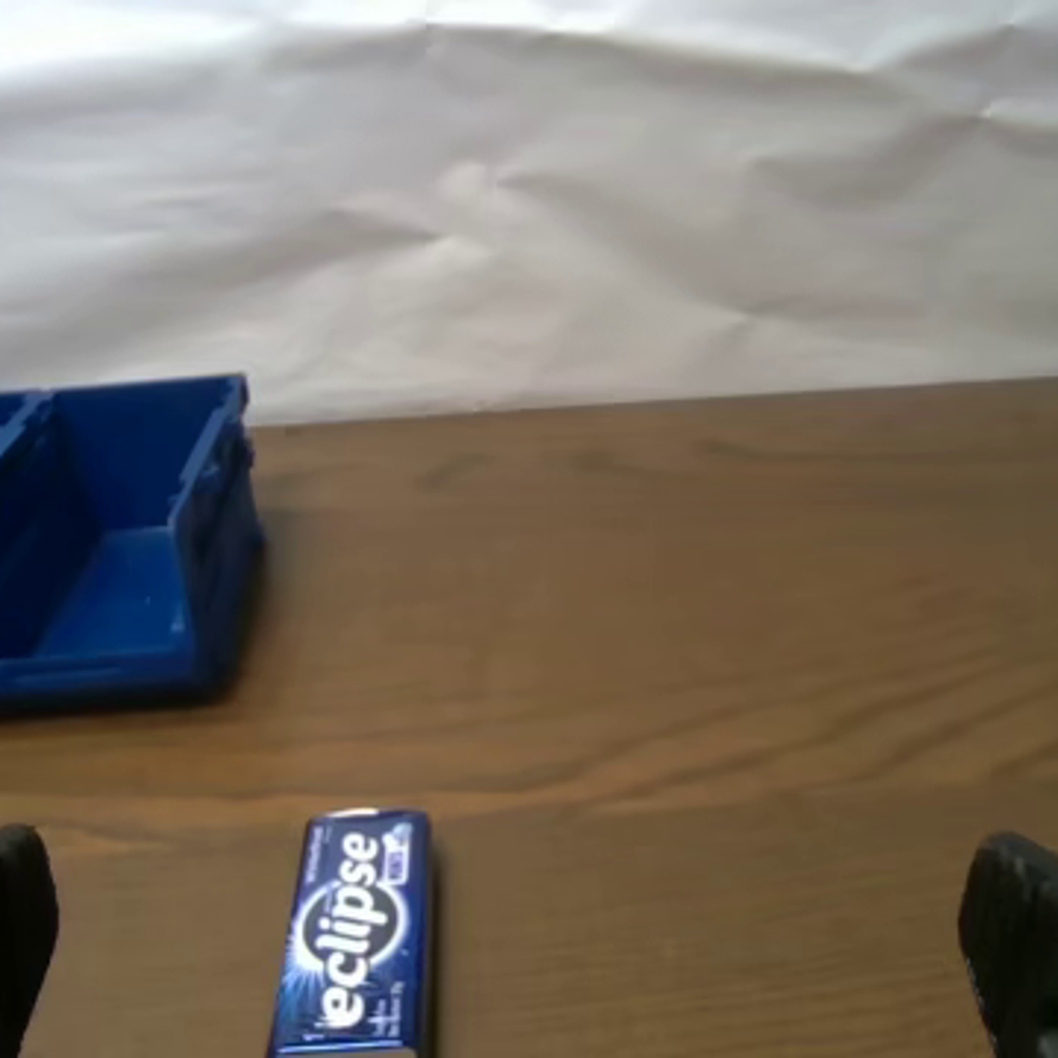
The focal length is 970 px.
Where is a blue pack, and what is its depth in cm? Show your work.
Location: (360, 941)
Edges: (289, 929), (430, 936)
Span in pixels = √((430 − 289)² + (936 − 929)²) = 141 px
Actual span ≈ 3.8 cm
Distance from the camera = focal length × actual span ÷ span in pixels = 970 × 3.8 ÷ 141 = 26.1 cm
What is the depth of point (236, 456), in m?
0.441
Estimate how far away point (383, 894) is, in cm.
26.9
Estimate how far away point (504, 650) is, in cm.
40.5
